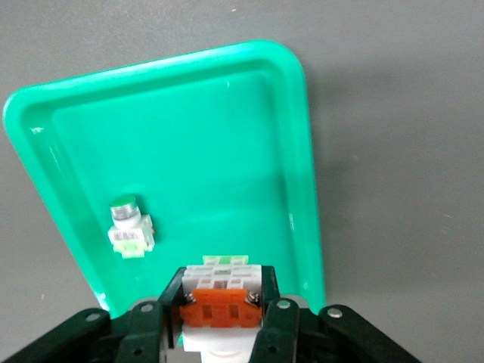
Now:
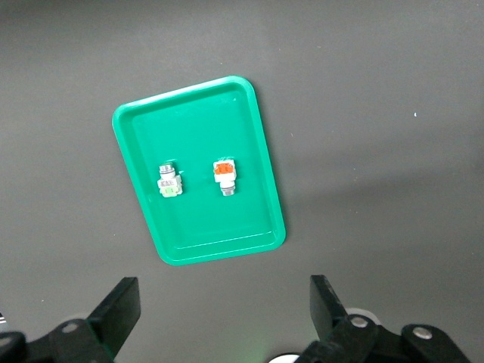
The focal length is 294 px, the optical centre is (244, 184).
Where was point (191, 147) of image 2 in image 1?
[170, 170]
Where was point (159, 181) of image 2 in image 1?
[111, 233]
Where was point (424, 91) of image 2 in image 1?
out of view
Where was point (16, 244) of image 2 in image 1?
out of view
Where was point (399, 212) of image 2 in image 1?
out of view
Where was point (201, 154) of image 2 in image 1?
[188, 183]
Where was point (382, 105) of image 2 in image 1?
out of view
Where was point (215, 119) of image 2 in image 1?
[216, 124]
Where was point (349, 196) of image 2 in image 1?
[429, 253]
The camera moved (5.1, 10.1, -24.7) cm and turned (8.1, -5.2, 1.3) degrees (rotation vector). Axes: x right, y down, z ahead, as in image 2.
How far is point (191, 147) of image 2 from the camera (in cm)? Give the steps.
Same point in image 1: (170, 170)
Lens distortion: small
With the camera's turn undone = (170, 170) rotated by (-8.1, 5.2, -1.3) degrees = (198, 213)
Shift in y = 213 - 147 = 66 px
Pixels from centre = 213 - 184 = 29 px
Depth = (focal length * move down - pixels from centre * move ahead) / shift = (294 * 10.1 - 29 * (-24.7)) / 66 = (2969.4 - (-716.3)) / 66 = 3685.7 / 66 = 55.8 cm
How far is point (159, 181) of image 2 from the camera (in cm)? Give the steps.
Same point in image 1: (111, 233)
Lens distortion: small
With the camera's turn undone = (111, 233) rotated by (-8.1, 5.2, -1.3) degrees = (140, 277)
Shift in y = 277 - 181 = 96 px
Pixels from centre = 277 - 184 = 93 px
Depth = (focal length * move down - pixels from centre * move ahead) / shift = (294 * 10.1 - 93 * (-24.7)) / 96 = (2969.4 - (-2297.1)) / 96 = 5266.5 / 96 = 54.9 cm
